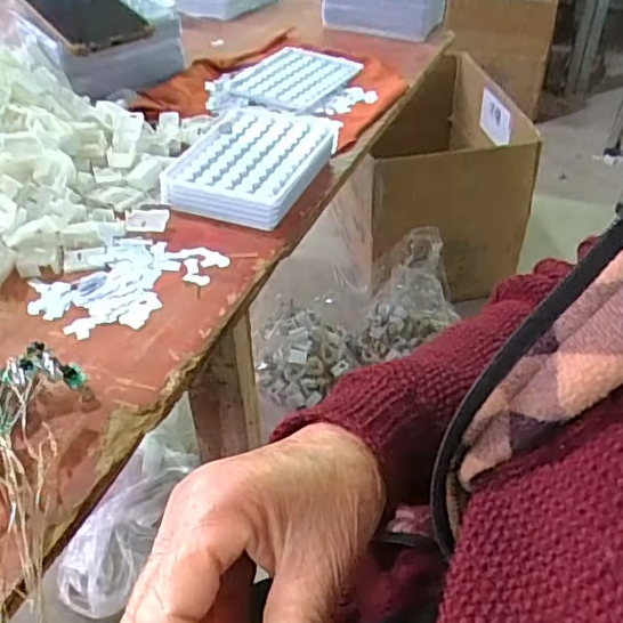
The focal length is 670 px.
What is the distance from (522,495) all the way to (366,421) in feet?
0.26

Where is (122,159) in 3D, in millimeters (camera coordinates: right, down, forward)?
(-149, -120, 524)

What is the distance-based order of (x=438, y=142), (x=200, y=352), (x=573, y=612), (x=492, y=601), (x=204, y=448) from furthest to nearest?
(x=438, y=142) → (x=204, y=448) → (x=200, y=352) → (x=492, y=601) → (x=573, y=612)

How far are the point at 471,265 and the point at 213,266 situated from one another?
0.83 m

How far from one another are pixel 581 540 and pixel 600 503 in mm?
11

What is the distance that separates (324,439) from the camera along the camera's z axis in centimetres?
26.9

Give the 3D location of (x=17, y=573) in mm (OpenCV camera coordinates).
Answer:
(-123, 110, 279)

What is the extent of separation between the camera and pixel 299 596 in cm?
22.8

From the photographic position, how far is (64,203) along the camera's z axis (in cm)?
46.8

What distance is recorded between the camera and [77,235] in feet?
1.50

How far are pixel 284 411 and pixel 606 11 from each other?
155.1cm

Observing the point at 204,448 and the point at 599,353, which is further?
the point at 204,448

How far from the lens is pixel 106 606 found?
807 millimetres

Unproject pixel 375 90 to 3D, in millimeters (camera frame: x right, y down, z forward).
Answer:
(65, -222, 668)

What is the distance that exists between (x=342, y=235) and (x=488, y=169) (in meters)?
0.36

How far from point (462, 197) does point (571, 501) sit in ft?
3.15

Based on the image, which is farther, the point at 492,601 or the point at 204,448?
the point at 204,448

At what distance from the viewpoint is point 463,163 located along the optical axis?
41.36 inches

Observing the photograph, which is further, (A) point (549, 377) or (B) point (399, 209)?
(B) point (399, 209)

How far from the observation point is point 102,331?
0.40m

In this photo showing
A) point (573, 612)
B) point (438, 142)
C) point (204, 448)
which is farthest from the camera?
point (438, 142)

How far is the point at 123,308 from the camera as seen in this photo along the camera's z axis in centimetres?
41.2

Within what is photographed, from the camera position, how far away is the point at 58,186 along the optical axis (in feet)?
1.56
